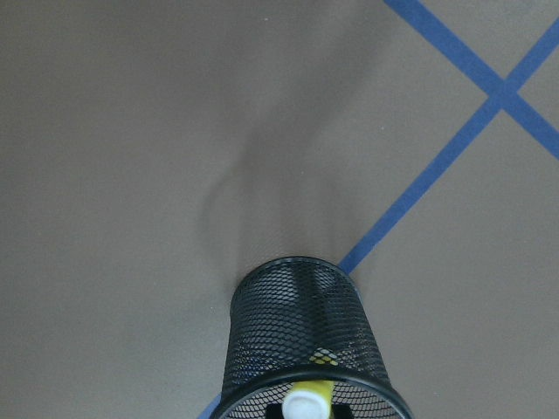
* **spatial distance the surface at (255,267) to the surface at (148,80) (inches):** 4.7
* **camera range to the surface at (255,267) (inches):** 9.6
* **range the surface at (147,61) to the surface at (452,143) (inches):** 6.4
